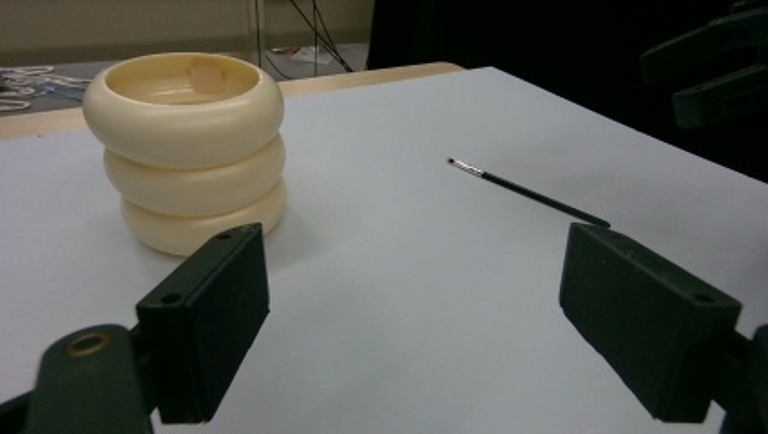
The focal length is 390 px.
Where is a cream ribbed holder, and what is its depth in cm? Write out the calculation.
Position in the image: (185, 109)
Opposite edges: (105, 172), (280, 124)
Apparent size = sqrt((280 - 105)^2 + (172 - 124)^2) = 181 px
Actual size ≈ 9.8 cm
Distance from the camera = focal length * actual size / apparent size = 390 * 9.8 / 181 = 21.1 cm
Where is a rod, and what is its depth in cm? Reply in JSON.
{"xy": [470, 169], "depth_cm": 38.0}
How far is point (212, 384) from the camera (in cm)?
6.8
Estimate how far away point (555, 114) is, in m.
0.518
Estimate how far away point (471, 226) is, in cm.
30.9
